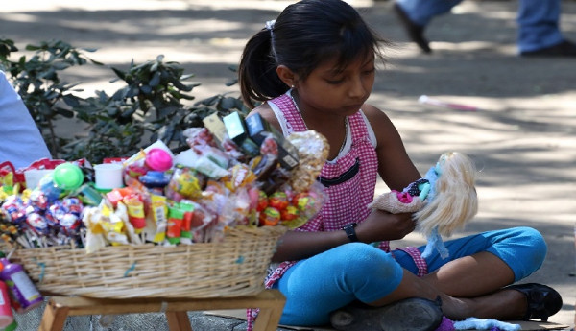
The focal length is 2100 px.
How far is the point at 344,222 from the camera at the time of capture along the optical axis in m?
6.27

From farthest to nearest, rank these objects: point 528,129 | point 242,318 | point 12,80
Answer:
point 528,129, point 12,80, point 242,318

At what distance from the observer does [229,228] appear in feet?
14.7

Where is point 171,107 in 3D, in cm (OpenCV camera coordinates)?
(-47, -23, 842)

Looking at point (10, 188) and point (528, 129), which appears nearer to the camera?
point (10, 188)

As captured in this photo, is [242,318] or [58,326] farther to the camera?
[242,318]

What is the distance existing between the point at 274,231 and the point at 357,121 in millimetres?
1835

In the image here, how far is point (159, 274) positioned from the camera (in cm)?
446

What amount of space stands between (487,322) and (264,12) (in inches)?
622

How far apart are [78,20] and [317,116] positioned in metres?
13.5

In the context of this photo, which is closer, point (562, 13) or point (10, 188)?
point (10, 188)

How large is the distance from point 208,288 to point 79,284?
0.91 ft

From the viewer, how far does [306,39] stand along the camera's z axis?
19.0 ft

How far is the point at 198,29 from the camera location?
19266mm

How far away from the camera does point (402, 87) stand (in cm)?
1495

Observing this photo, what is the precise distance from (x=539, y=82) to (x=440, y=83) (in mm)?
798

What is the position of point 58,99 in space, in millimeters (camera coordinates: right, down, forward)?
(-954, -275, 8727)

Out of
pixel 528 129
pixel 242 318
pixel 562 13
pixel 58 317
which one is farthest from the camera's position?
pixel 562 13

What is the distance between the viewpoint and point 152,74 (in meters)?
8.37

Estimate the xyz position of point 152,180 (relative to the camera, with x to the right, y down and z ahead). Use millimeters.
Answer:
(-290, 33, 4488)

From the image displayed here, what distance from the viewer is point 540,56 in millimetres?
17703

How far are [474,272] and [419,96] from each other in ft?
26.8

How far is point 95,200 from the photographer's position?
14.7ft
